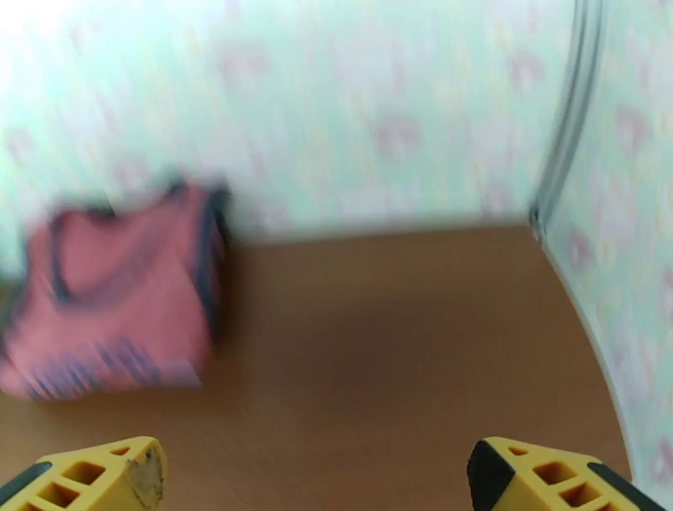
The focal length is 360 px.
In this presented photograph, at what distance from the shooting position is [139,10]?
0.23 m

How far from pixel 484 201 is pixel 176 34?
1.462ft

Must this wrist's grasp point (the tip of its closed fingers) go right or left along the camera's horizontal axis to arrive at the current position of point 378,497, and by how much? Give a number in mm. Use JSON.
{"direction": "right", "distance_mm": 38}

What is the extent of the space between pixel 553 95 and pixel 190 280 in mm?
479

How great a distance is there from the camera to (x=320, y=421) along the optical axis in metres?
0.27

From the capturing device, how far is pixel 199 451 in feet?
0.84

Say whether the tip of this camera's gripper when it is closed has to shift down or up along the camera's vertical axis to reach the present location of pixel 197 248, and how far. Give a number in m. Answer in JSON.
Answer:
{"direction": "up", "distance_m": 0.079}

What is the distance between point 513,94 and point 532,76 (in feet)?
0.13

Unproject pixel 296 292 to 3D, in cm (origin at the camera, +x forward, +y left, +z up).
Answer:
(35.7, 2.9, -1.3)

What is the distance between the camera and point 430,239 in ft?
1.30

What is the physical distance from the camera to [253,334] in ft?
1.08

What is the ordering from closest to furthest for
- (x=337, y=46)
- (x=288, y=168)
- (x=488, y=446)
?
(x=488, y=446)
(x=337, y=46)
(x=288, y=168)

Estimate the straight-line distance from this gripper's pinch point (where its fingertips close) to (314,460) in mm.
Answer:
185

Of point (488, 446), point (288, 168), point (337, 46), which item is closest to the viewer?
point (488, 446)

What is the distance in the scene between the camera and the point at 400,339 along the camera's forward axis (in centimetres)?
31.7

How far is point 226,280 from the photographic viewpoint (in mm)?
372

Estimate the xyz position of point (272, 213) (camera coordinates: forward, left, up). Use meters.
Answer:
(0.451, 0.068, 0.085)

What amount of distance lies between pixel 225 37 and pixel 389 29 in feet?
0.54

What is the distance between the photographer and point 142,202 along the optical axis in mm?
411

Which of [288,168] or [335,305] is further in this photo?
[288,168]

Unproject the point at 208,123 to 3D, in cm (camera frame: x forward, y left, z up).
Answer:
(34.9, 12.9, 17.3)

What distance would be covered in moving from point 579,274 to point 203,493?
515 millimetres

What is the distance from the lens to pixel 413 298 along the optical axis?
346 millimetres

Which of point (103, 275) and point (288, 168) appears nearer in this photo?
point (103, 275)

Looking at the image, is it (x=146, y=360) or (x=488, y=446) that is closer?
(x=488, y=446)

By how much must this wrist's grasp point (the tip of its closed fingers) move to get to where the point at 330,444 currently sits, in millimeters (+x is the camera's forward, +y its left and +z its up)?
(169, -2, -80)

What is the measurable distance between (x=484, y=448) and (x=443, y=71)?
0.38 m
